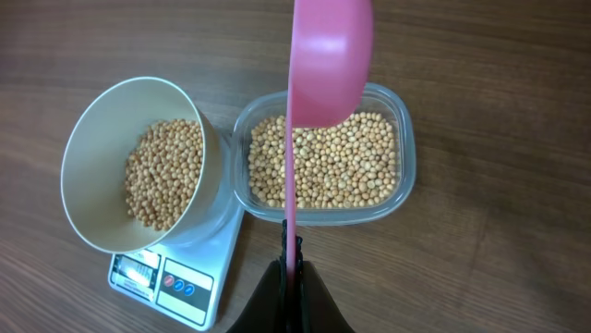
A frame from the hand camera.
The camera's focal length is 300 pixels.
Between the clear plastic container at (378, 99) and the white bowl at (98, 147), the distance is 30 centimetres.
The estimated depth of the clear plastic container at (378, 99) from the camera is 27 centimetres.
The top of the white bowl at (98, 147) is 10 centimetres above the work surface.
